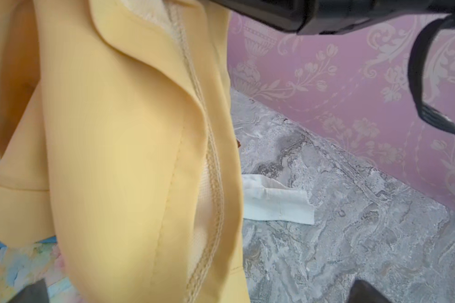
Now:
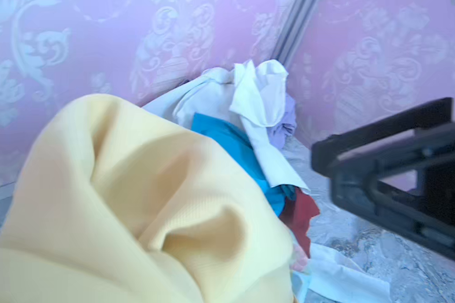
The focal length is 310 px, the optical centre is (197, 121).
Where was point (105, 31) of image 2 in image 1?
out of view
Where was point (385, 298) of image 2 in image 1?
[307, 204]
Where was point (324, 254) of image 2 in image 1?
[250, 181]
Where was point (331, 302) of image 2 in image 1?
[263, 223]
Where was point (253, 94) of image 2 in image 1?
hidden
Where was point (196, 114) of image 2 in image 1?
hidden
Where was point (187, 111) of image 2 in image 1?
hidden
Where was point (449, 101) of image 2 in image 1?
moved
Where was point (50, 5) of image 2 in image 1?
out of view
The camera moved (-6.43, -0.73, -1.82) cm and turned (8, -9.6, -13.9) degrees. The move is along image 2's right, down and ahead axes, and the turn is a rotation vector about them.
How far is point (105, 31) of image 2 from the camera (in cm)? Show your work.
In image 1: out of view, so can't triangulate
Depth ~ 43.1 cm
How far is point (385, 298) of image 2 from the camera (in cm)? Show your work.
In image 1: (307, 204)
Lens distortion: small, but non-square pixels can throw off triangulation
Depth ~ 42.8 cm
